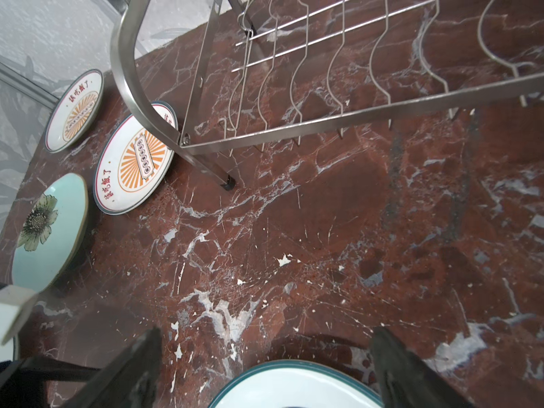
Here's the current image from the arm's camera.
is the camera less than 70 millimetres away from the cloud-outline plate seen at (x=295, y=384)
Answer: No.
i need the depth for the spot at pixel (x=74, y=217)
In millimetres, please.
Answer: 376 millimetres.
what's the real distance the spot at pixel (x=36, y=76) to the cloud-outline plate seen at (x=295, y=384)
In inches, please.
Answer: 35.3 inches.
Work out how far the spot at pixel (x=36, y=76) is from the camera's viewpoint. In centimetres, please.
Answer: 59.5 centimetres.
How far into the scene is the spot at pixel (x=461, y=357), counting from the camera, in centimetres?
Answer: 15.2 centimetres.
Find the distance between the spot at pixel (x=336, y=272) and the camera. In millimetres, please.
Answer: 198 millimetres.
